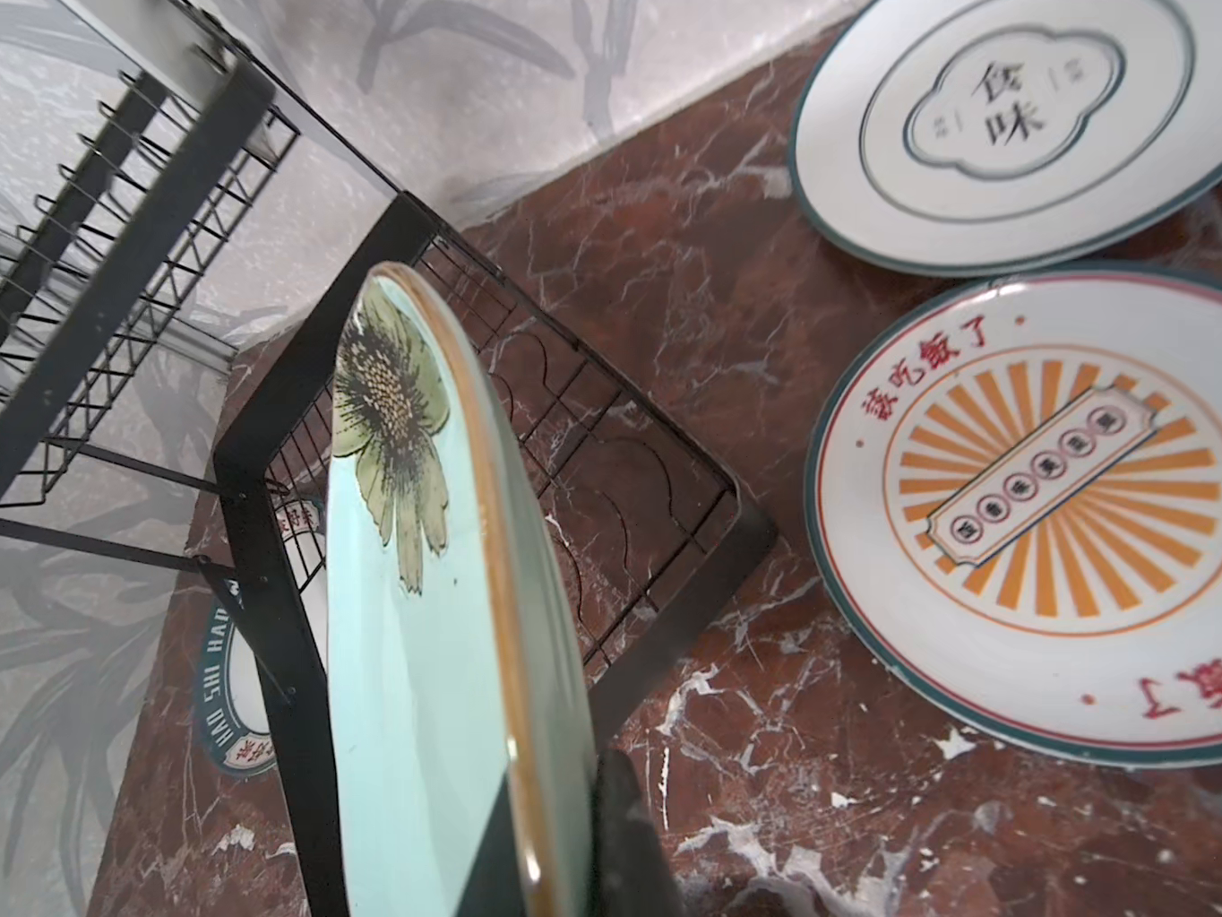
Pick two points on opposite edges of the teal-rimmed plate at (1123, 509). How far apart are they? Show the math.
Real span: about 17.5 cm
Opposite edges: (1115, 764), (1131, 266)
Span in the image = sqrt((1131 - 1115)^2 + (764 - 266)^2) = 498 px
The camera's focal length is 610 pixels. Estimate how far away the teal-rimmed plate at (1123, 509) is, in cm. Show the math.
Depth = focal length * real span / span in the image = 610 * 17.5 / 498 = 21.4 cm
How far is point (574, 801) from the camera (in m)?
0.073
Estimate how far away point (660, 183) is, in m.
0.437
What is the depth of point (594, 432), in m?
0.394
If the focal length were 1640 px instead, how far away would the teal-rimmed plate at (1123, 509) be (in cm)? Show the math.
Depth = focal length * real span / span in the image = 1640 * 17.5 / 498 = 57.6 cm
